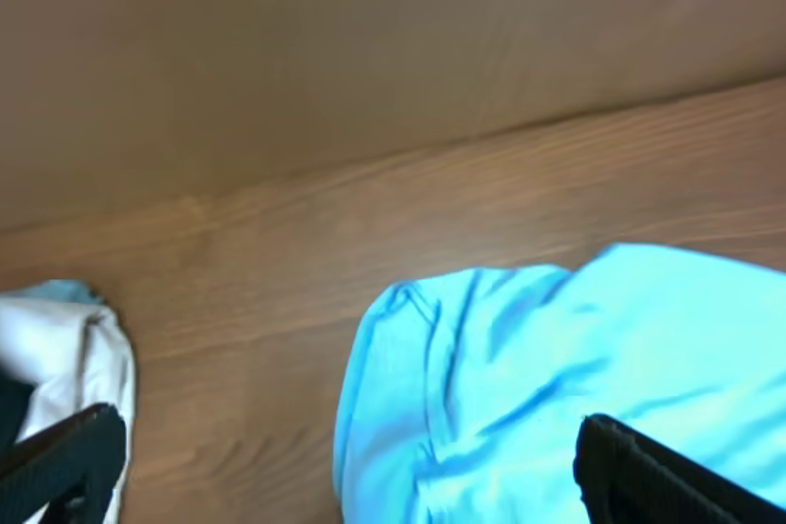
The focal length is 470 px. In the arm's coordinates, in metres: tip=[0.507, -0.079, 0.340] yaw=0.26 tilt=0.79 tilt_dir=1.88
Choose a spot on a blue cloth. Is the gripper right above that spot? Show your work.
Blue cloth: pixel (661, 339)
Where the gripper would land: (368, 427)
Gap right in the picture: about 0.269 m
Gap up in the picture: about 0.076 m
Picture right, in the arm's axes = (cos(yaw), sin(yaw)) = (cos(0.26), sin(0.26)) = (0.966, 0.257)
Picture up, in the arm's axes = (-sin(yaw), cos(yaw)) = (-0.257, 0.966)
Move = gap right * picture right + gap up * picture up = 0.269 * (0.966, 0.257) + 0.076 * (-0.257, 0.966) = (0.240, 0.143) m
Target = tip + move = (0.507, -0.079) + (0.240, 0.143) = (0.747, 0.064) m
Distance to move = sqrt(0.240^2 + 0.143^2) = 0.279 m
Lined up (within 0.02 m)? 0.279 >= 0.02, so no
